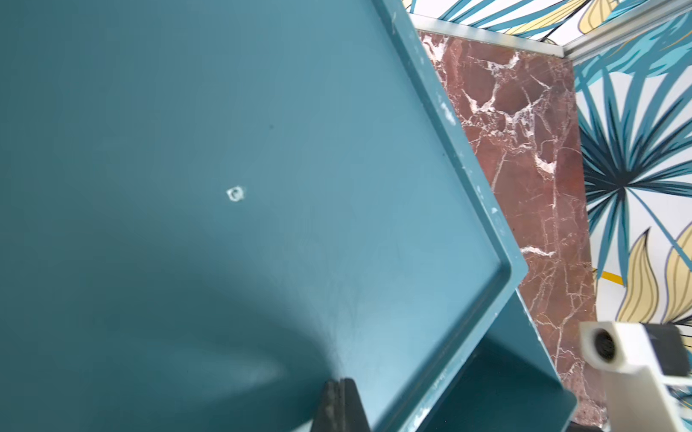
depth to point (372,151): 11.0 centimetres
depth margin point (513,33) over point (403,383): 44.3 centimetres
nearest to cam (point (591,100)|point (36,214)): point (36,214)
